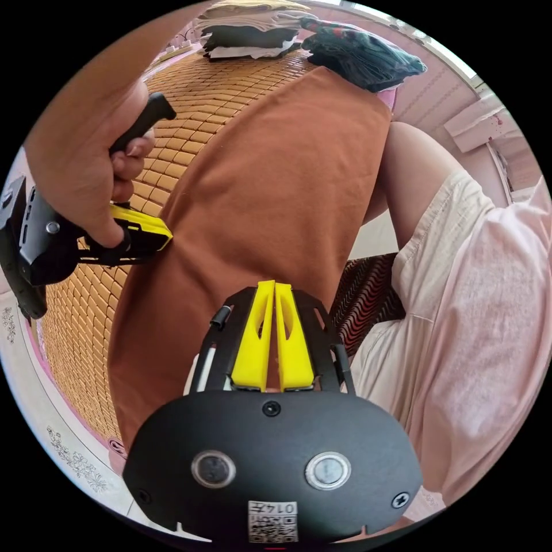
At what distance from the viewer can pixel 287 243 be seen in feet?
0.728

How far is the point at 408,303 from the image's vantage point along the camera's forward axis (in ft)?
0.723

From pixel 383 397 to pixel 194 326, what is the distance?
0.308 m

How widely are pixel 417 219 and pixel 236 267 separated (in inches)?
13.04

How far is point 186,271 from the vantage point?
21.0 centimetres

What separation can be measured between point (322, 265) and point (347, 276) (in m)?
0.423

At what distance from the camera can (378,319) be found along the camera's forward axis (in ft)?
1.202

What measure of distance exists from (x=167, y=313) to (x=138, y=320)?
66mm

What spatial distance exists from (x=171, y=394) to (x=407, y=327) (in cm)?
41.5

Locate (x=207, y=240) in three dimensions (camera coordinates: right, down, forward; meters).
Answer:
(-0.100, -0.059, 0.211)

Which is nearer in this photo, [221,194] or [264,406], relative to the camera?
[264,406]

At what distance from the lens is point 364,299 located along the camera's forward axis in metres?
0.450

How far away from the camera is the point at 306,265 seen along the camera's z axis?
0.751 ft

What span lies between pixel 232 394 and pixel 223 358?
0.068 feet

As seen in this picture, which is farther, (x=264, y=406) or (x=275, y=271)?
(x=275, y=271)

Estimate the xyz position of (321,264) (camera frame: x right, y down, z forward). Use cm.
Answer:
(6.2, -2.6, 23.1)

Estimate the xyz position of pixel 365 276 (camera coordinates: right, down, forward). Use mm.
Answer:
(289, -17, 491)

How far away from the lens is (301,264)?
0.747 ft

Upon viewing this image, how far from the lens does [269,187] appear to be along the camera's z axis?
0.211 metres

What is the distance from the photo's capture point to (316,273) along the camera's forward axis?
232 millimetres

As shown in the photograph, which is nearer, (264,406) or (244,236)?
(264,406)
